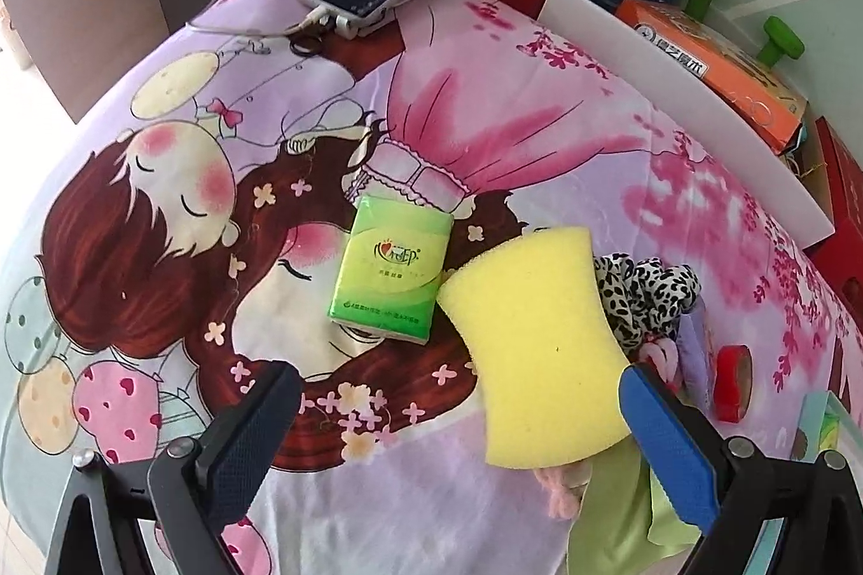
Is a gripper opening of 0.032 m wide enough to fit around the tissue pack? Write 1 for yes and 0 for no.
0
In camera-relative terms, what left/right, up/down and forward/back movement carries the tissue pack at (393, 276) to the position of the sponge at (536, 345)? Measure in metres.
0.061 right, 0.027 down and 0.021 back
